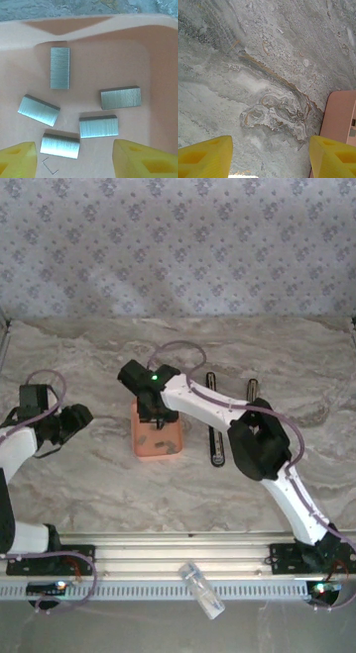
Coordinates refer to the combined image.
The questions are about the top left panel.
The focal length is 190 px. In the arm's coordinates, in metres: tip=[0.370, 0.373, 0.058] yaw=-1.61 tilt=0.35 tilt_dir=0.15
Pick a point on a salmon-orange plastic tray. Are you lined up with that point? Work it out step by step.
Salmon-orange plastic tray: at (177, 84)
Where the gripper would land: (77, 127)
Error right in the image: about 0.054 m
Error up in the image: about 0.031 m
Image right, in the arm's axes = (cos(yaw), sin(yaw)) = (cos(-1.61), sin(-1.61)) = (-0.039, -0.999)
Image up, in the arm's axes = (-sin(yaw), cos(yaw)) = (0.999, -0.039)
Move = error right * image right + error up * image up = 0.054 * (-0.039, -0.999) + 0.031 * (0.999, -0.039) = (0.029, -0.055) m
Target = tip + move = (0.370, 0.373) + (0.029, -0.055) = (0.399, 0.318) m
Distance to move = sqrt(0.029^2 + (-0.055)^2) = 0.062 m
Lined up (within 0.02 m)? 0.062 >= 0.02, so no
